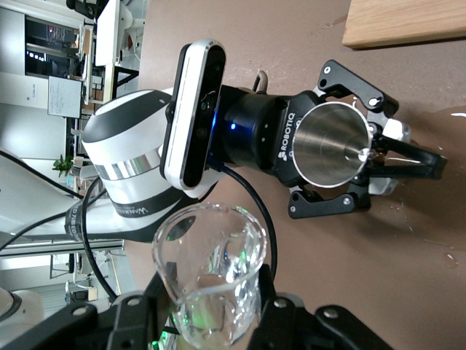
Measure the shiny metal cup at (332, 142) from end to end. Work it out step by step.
Actual size ≈ 5.2 cm
Opposite edges: (309, 182), (353, 107)
Size in pixels = √((353 - 309)² + (182 - 107)²) = 87 px
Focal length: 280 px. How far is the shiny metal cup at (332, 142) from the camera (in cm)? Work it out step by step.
Depth = focal length × actual size / size in pixels = 280 × 5.2 / 87 = 16.7 cm
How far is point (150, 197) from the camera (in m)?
0.247
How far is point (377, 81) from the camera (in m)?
0.278
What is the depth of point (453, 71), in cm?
22.3
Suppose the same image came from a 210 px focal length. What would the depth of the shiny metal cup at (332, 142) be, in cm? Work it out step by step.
Depth = focal length × actual size / size in pixels = 210 × 5.2 / 87 = 12.6 cm
